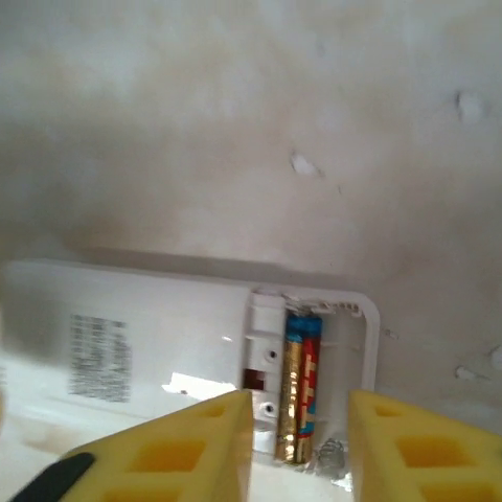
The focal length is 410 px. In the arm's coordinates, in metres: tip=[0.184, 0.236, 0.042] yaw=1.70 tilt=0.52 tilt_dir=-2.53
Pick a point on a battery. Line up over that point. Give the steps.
Battery: pixel (290, 397)
Spot straight below the gripper: (321, 381)
Gap right in the picture ≈ -0.009 m
Gap up in the picture ≈ -0.005 m
Picture right, in the arm's axes = (cos(yaw), sin(yaw)) = (cos(1.70), sin(1.70)) = (-0.129, 0.992)
Picture up, in the arm's axes = (-sin(yaw), cos(yaw)) = (-0.992, -0.129)
Move = gap right · picture right + gap up · picture up = -0.009 · (-0.129, 0.992) + (-0.005) · (-0.992, -0.129) = (0.006, -0.008) m
Goal = tip + move = (0.184, 0.236) + (0.006, -0.008) = (0.190, 0.228) m
Distance to move = √(0.006² + (-0.008)²) = 0.010 m
Lined up before moving (within 0.02 m)? 0.010 < 0.02, so yes
